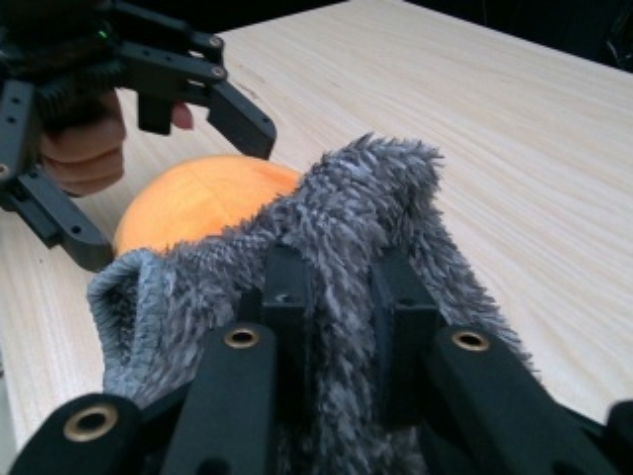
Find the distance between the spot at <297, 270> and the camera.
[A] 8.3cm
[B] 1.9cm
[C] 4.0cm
A
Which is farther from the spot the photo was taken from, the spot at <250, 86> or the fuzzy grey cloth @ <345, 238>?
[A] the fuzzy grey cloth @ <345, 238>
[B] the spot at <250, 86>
B
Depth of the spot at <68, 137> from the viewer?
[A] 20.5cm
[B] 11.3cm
A
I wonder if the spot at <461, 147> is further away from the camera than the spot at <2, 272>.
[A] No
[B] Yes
B
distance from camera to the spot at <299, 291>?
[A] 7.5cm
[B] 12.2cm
A
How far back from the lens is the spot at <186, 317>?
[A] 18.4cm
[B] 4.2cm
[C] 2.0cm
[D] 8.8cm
D
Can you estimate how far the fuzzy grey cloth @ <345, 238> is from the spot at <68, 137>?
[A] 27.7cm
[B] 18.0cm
B
